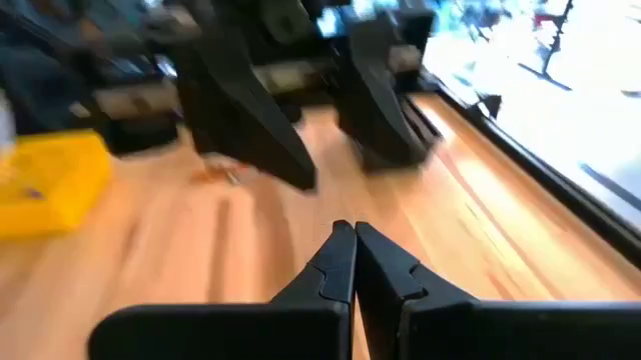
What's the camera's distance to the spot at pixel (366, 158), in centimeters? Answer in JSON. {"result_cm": 42.5}
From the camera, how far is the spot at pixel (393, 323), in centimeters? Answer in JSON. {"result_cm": 6.5}
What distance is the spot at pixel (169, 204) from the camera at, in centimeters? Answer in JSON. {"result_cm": 41.4}
